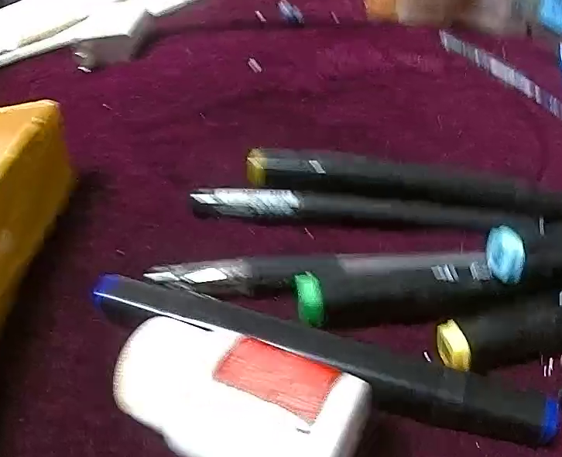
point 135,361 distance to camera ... 10.5 cm
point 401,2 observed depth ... 35.3 cm
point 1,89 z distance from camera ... 31.7 cm
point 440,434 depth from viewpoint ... 11.4 cm
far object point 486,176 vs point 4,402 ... point 486,176
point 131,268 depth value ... 16.5 cm
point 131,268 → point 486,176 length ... 13.9 cm
